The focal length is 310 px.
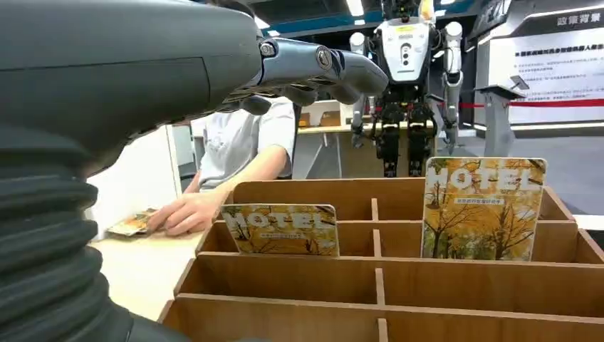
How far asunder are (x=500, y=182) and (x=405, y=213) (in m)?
0.057

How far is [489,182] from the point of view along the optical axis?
0.155 meters

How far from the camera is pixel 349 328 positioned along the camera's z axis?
0.430 ft

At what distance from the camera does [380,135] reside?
255.9 cm

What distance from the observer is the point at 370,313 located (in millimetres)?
127

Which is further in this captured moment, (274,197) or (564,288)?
(274,197)

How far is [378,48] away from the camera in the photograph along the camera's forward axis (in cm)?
225.7

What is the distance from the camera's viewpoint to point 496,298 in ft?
0.460

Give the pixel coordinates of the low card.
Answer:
(282, 229)

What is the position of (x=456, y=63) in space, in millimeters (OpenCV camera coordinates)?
(1089, -776, 2156)

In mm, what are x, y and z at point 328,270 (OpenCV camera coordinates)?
(14, 49, 157)

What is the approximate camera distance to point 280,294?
0.544 ft

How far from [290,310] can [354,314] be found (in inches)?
1.09

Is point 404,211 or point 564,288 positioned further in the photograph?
point 404,211

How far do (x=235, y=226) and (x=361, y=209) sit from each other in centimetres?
8.5

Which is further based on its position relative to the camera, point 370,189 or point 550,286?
point 370,189

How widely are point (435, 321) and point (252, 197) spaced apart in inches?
5.18

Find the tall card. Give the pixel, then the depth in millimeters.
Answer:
(483, 208), 158 millimeters

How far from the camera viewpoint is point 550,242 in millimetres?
160
